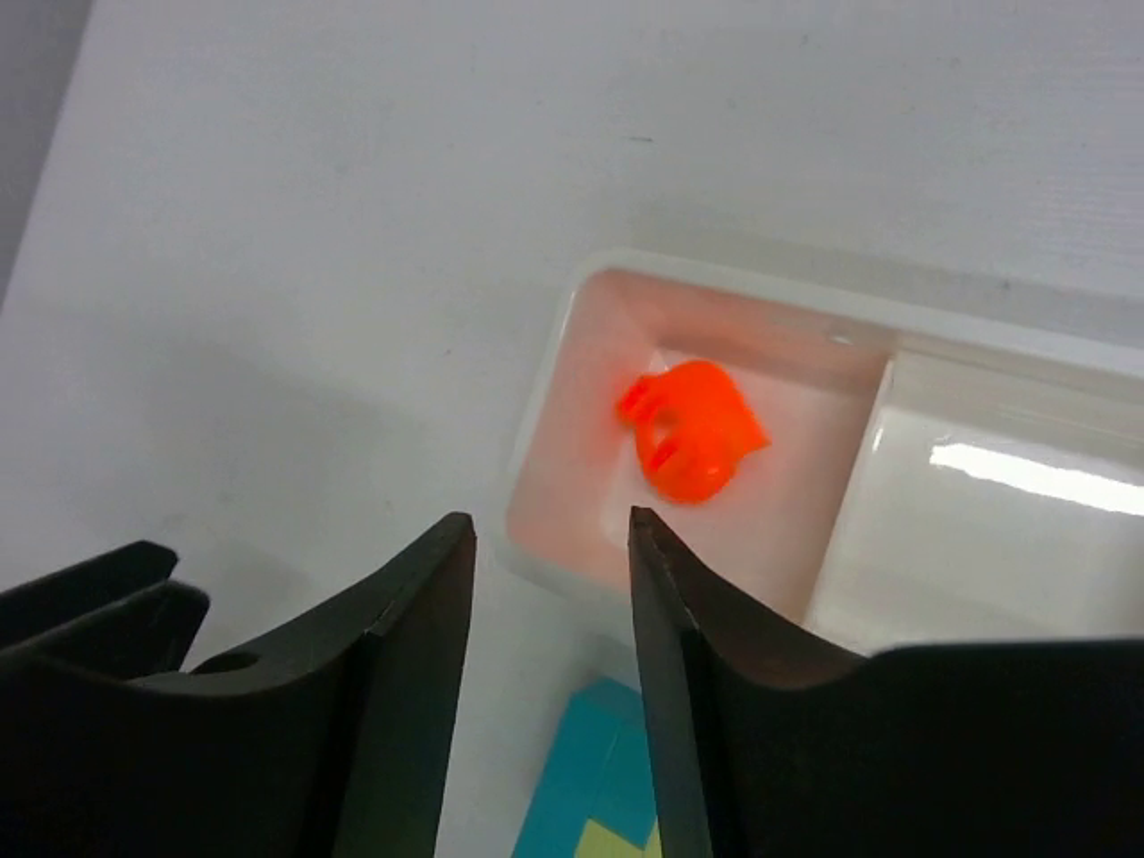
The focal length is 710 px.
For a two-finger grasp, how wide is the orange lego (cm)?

About 4.2cm.

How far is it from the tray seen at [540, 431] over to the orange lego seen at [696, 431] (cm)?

About 5.7cm.

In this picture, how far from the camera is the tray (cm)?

About 20.6cm.

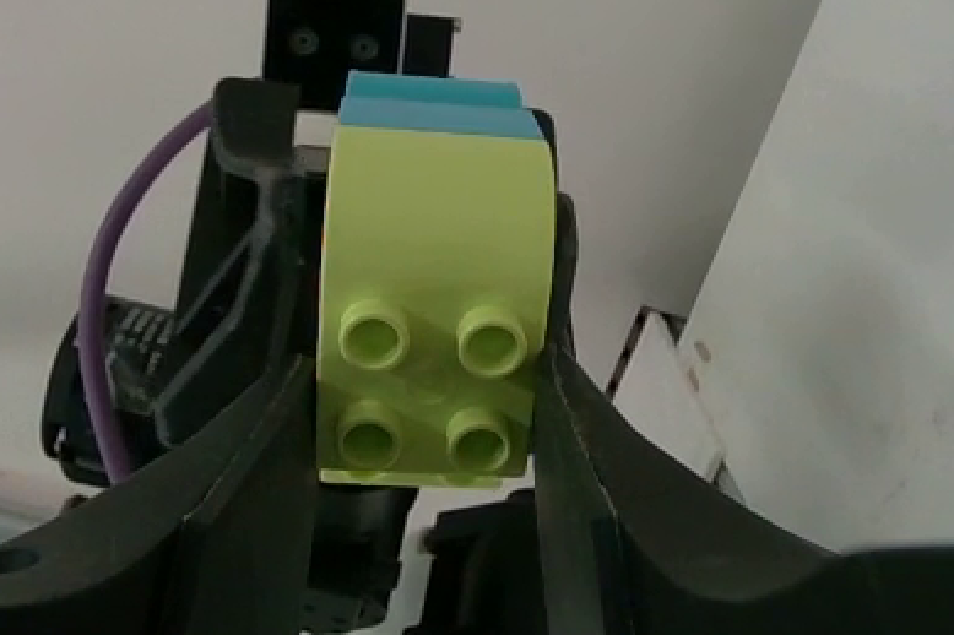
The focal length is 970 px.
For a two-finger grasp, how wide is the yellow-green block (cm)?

About 3.1cm.

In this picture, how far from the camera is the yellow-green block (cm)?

About 13.4cm.

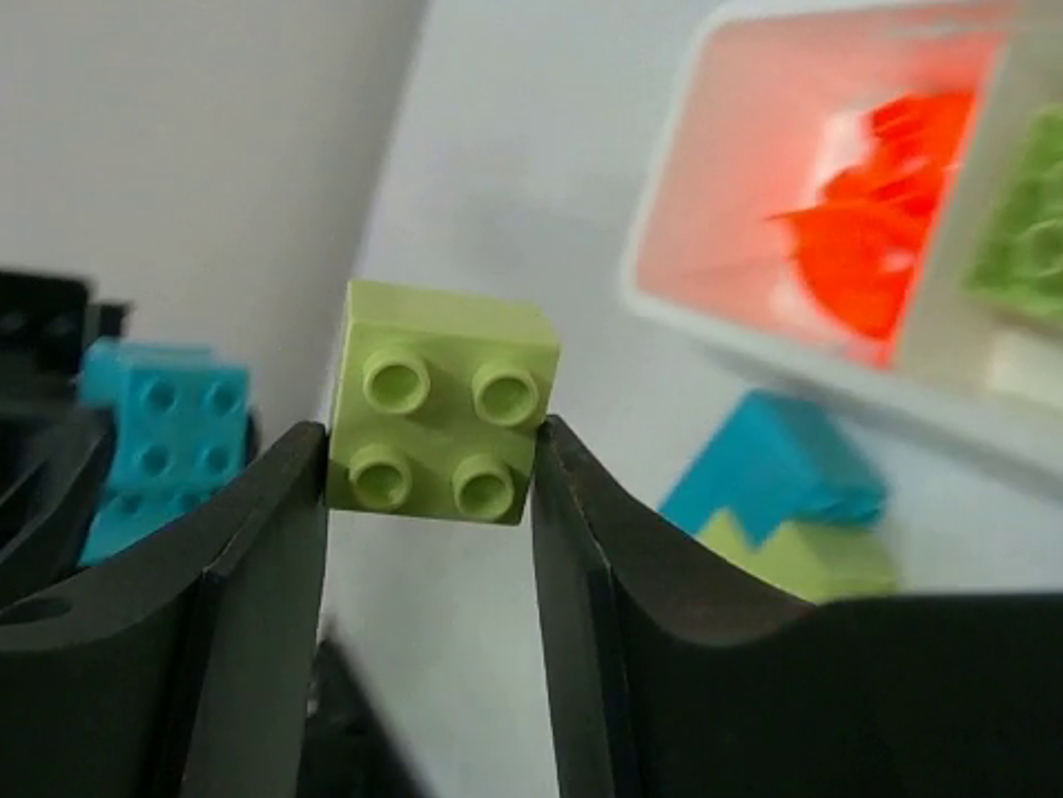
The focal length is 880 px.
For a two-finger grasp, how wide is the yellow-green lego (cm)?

About 3.1cm.

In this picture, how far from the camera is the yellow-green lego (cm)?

About 12.9cm.

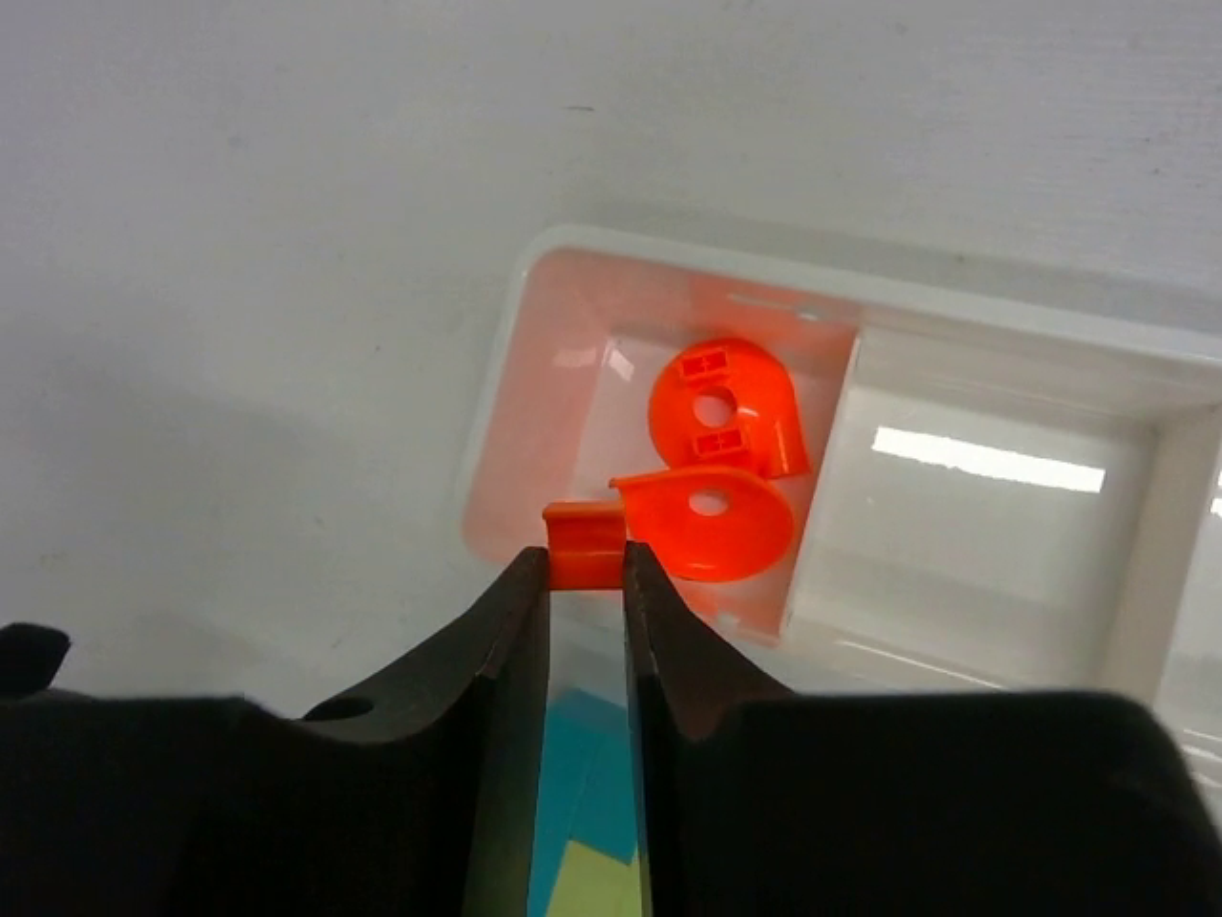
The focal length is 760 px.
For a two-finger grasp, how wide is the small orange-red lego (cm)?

About 1.5cm.

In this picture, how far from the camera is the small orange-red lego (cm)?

About 15.0cm.

